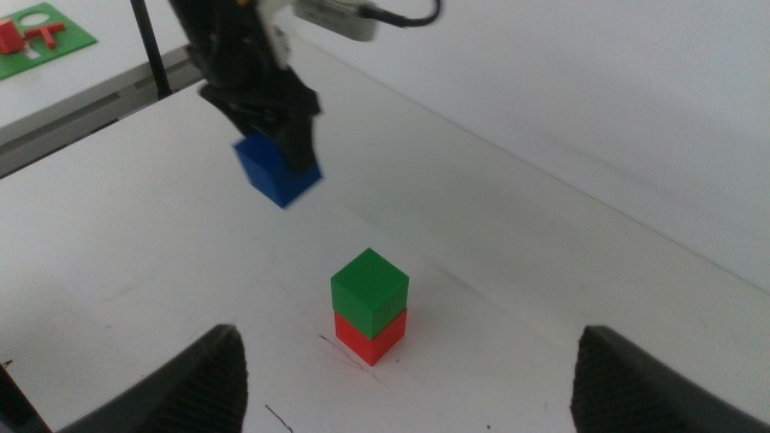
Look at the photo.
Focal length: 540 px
Question: Follow the gripper's pointing line: does it get within 4.7 cm of the blue cube at (279, 172)? Answer in JSON.
Answer: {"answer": false}

Question: fingertips to the blue cube at (279, 172), forward component along the approach axis only (cm)? Roughly is fine. Answer in JSON.
Answer: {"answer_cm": 31}

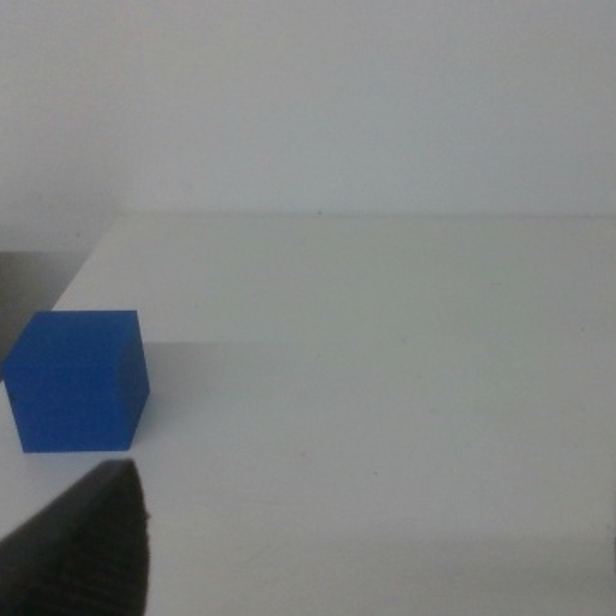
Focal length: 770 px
Question: fingertips to the blue cube at (76, 381), forward component along the approach axis only (cm)? Roughly is fine. Answer in JSON.
Answer: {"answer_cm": 23}

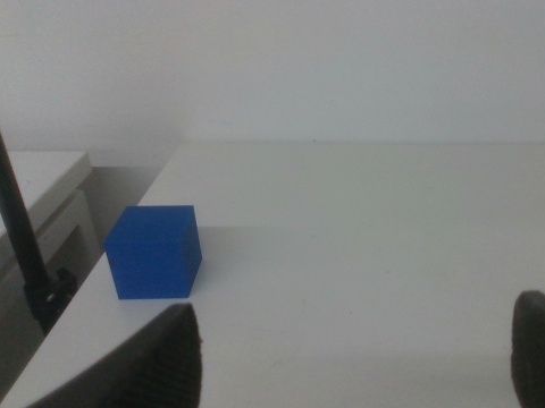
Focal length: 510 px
Question: fingertips to the blue cube at (152, 252), forward component along the approach axis only (cm)? Roughly is fine. Answer in JSON.
Answer: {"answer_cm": 23}

